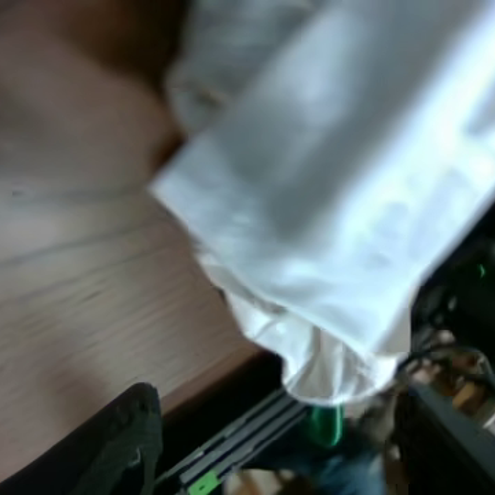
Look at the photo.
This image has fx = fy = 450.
axial distance tip to the white fabric at (329, 187) - 34 mm
the white fabric at (329, 187) lateral offset from jaws - 13 mm right
